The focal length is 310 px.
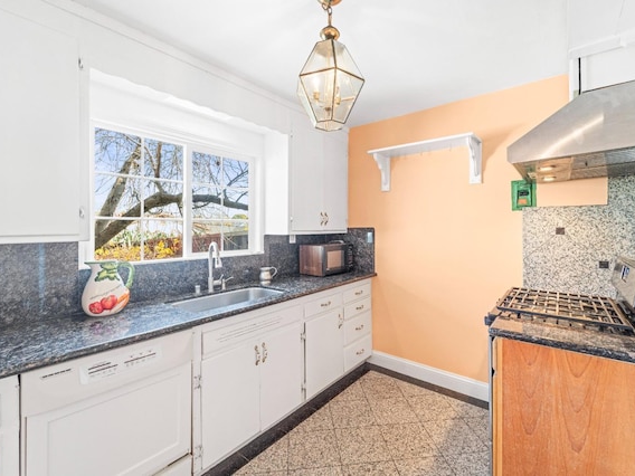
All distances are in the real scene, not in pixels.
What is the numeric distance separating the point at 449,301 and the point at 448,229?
1.98ft

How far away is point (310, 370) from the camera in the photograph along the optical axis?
7.64 ft

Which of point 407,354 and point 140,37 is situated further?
point 407,354

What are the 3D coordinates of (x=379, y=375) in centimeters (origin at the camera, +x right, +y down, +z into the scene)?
(57, 127, 286)

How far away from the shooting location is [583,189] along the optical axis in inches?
78.9

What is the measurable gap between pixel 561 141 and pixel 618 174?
894 mm

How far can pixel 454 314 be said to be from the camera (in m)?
2.59

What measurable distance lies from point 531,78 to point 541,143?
3.69ft

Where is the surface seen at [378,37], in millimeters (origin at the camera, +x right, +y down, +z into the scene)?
(339, -1109, 1721)

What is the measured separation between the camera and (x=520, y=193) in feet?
7.37

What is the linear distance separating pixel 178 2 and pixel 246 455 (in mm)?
2445

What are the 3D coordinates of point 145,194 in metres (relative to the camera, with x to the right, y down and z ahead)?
(-1.13, -0.28, 2.09)

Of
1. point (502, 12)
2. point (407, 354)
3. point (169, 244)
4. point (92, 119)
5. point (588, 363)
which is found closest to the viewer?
point (588, 363)

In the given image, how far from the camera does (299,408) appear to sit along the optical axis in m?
2.29

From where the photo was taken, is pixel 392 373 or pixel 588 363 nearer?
pixel 588 363

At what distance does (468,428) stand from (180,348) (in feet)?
6.34

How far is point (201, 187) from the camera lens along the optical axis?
7.88ft

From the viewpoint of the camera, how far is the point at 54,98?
4.55ft

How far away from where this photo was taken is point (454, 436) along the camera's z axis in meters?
2.02

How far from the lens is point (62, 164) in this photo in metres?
1.41

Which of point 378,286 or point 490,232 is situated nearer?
point 490,232

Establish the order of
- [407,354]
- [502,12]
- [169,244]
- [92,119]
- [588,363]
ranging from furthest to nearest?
[407,354] → [169,244] → [92,119] → [502,12] → [588,363]

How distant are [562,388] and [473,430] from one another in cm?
117
